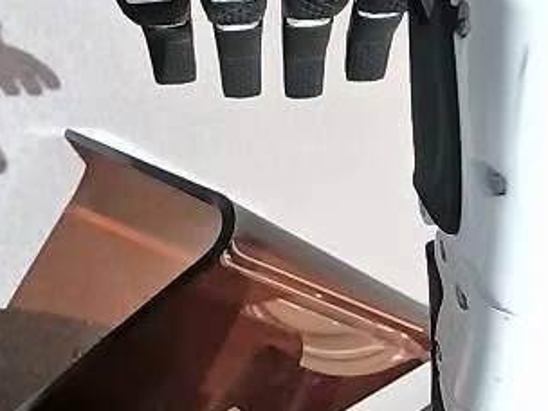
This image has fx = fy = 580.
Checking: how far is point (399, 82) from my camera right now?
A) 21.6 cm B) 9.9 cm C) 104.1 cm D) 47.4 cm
C
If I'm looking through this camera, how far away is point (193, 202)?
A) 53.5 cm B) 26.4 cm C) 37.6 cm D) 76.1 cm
C
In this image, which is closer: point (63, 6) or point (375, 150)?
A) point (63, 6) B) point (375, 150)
A
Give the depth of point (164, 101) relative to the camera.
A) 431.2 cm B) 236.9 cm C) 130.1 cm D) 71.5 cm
D
